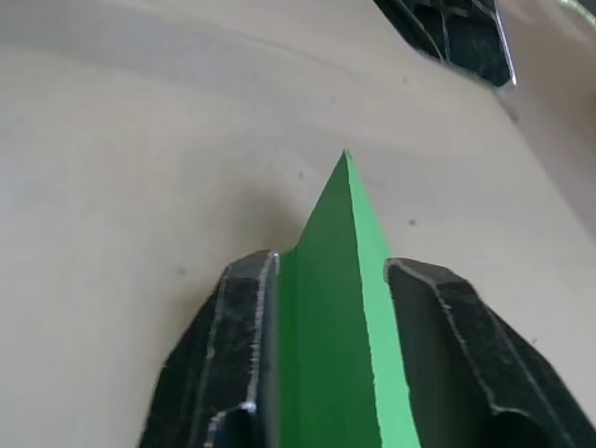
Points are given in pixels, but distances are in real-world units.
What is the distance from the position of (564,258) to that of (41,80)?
26.5 centimetres

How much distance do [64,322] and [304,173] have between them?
0.118 meters

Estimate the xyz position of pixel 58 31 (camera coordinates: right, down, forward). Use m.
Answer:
(-0.102, -0.083, 0.209)

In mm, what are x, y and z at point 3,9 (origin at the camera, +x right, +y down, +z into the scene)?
(-122, -89, 201)

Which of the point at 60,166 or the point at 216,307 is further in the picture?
the point at 60,166

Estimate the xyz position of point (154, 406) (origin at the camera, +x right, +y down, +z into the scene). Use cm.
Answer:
(-1.8, 2.2, 6.1)

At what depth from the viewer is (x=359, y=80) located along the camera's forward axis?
290 millimetres

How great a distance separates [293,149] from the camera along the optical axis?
8.99 inches

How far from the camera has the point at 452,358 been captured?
2.72 inches

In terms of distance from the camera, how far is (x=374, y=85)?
11.62 inches

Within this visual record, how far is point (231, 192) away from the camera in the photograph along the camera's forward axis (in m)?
0.199

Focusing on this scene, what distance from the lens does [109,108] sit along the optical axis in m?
0.196

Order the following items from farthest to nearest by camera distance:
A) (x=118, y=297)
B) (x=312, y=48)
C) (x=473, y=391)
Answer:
(x=312, y=48) > (x=118, y=297) > (x=473, y=391)

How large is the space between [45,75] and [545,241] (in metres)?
0.254

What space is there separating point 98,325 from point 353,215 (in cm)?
7.9

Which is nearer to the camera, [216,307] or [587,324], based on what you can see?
[216,307]

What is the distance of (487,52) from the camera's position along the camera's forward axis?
5.15 inches

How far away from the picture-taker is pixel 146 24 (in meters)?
0.241

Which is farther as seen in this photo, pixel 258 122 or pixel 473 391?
pixel 258 122

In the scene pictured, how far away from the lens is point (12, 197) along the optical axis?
154 millimetres

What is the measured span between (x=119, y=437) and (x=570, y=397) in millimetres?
107

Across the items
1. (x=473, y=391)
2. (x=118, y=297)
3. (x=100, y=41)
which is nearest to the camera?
(x=473, y=391)

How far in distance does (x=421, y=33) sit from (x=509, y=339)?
0.095 meters
